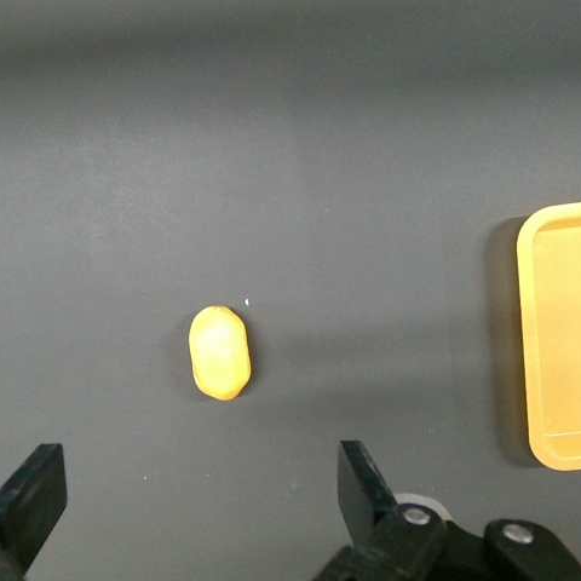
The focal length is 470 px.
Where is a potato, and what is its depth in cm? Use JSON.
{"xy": [219, 354], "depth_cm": 44.1}
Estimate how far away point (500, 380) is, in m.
0.484
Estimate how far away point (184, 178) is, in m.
0.473
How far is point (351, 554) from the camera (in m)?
0.087
